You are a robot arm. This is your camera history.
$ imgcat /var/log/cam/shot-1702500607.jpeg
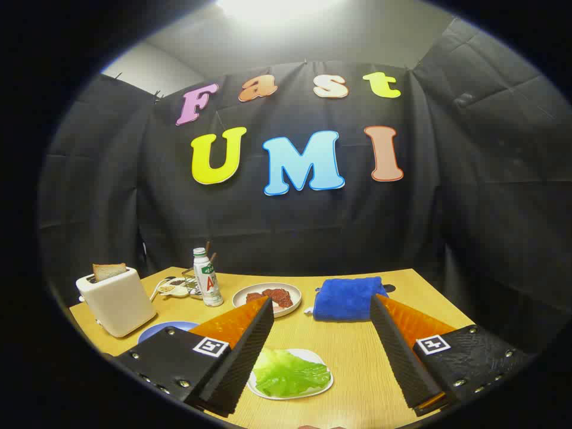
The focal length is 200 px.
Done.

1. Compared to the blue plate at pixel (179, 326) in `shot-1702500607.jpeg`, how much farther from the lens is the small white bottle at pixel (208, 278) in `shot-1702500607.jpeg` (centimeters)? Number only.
18
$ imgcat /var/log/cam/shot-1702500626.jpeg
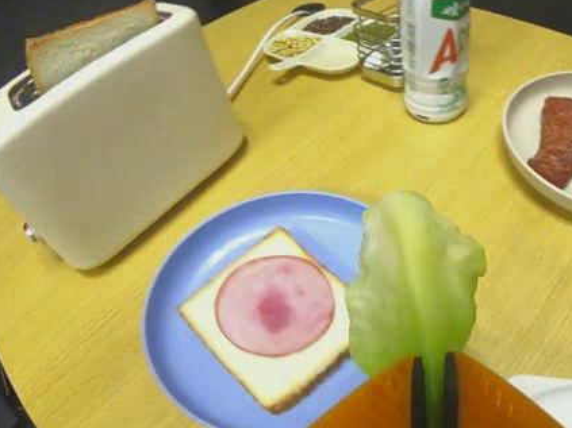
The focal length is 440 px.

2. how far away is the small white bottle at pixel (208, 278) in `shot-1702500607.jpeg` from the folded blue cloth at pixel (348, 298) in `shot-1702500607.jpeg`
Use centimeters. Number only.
40
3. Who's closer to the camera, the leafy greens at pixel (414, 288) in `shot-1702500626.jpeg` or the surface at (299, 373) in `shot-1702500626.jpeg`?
leafy greens at pixel (414, 288) in `shot-1702500626.jpeg`
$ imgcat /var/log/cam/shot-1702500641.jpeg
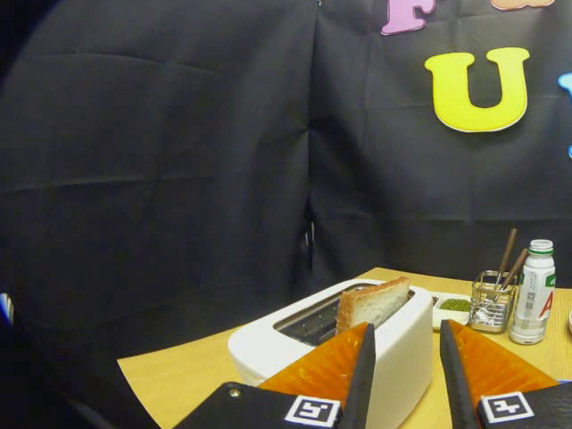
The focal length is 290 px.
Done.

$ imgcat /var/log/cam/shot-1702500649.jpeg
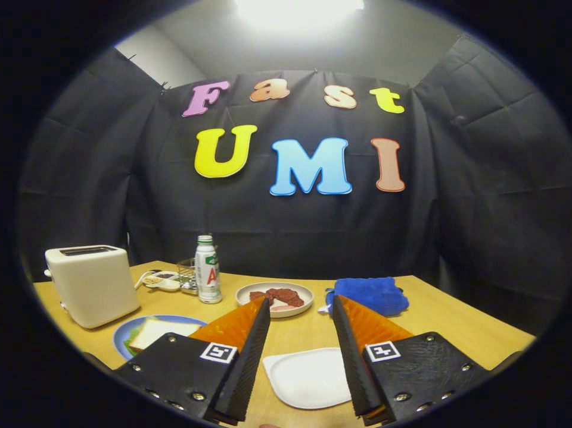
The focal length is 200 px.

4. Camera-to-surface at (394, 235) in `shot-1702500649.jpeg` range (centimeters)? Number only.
82
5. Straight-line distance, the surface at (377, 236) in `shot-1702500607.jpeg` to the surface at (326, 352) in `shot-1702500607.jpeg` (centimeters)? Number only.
66
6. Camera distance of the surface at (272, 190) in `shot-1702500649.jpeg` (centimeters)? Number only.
86
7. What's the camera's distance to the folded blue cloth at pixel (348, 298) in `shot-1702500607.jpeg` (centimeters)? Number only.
42
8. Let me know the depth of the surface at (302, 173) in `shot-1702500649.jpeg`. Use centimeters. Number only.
86
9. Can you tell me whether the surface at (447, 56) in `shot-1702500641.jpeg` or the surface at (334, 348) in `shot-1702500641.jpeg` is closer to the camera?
surface at (334, 348) in `shot-1702500641.jpeg`
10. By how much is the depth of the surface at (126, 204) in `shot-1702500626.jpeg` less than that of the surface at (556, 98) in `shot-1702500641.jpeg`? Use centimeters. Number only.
10
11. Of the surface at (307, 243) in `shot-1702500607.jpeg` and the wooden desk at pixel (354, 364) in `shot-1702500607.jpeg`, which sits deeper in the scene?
surface at (307, 243) in `shot-1702500607.jpeg`
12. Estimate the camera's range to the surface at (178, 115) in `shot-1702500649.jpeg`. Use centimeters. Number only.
93
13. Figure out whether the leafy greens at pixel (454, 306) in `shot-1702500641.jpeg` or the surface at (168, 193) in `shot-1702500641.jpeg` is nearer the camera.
leafy greens at pixel (454, 306) in `shot-1702500641.jpeg`
